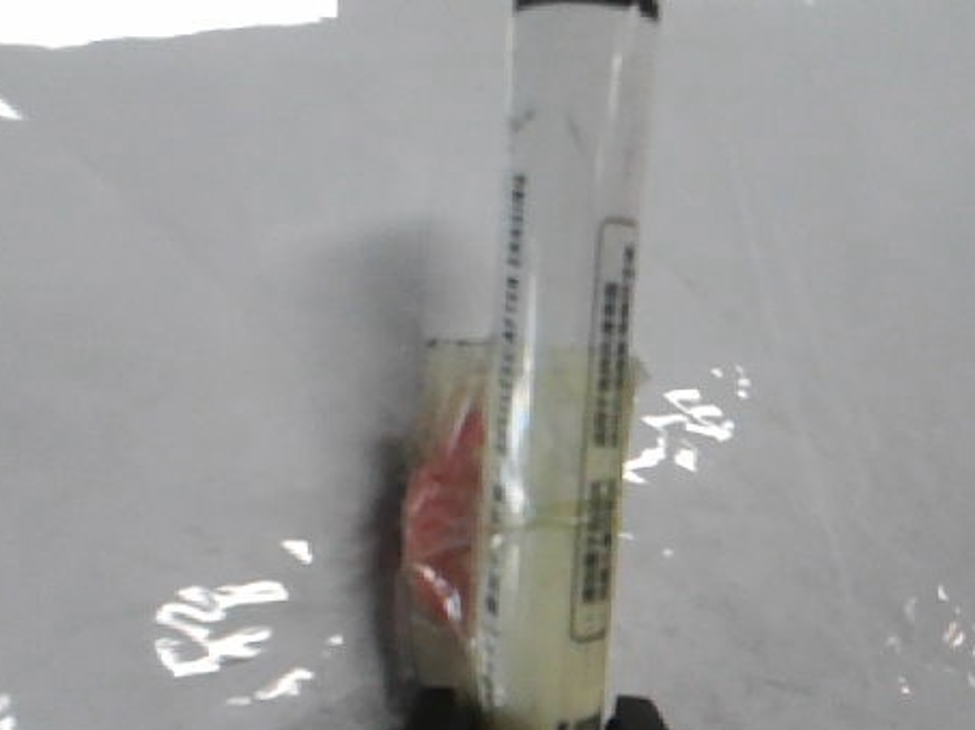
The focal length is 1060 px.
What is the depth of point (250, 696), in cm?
11.3
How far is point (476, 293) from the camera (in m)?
0.136
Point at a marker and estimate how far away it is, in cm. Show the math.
Pixel: (558, 408)
Endpoints: (482, 510), (619, 520)
Span in the image = √((619 - 482)² + (520 - 510)²) = 137 px
Physical span ≈ 1.4 cm
Depth = focal length · physical span / span in the image = 1060 · 1.4 / 137 = 10.8 cm
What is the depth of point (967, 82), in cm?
20.7
